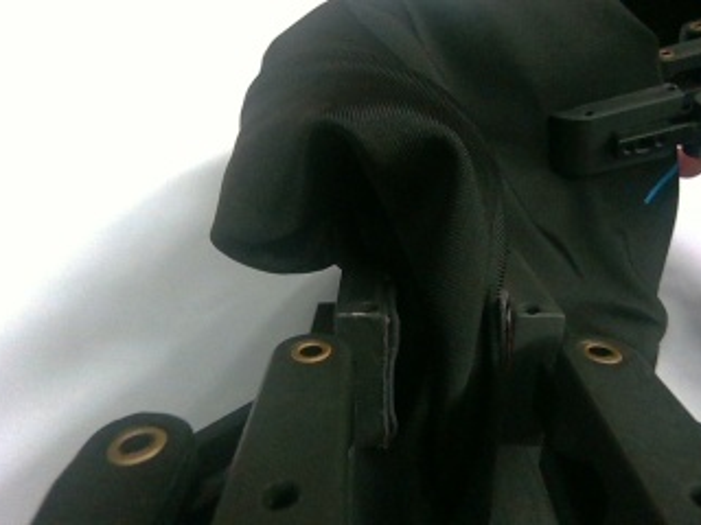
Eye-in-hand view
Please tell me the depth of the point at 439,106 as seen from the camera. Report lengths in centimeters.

approximately 8.4 cm

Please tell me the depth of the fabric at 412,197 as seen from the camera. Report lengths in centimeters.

approximately 8.3 cm

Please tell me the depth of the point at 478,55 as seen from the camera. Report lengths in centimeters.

approximately 15.8 cm

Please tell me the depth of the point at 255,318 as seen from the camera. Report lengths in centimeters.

approximately 17.4 cm

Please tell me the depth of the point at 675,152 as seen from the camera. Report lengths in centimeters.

approximately 16.5 cm

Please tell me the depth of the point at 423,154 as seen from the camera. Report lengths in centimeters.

approximately 8.0 cm

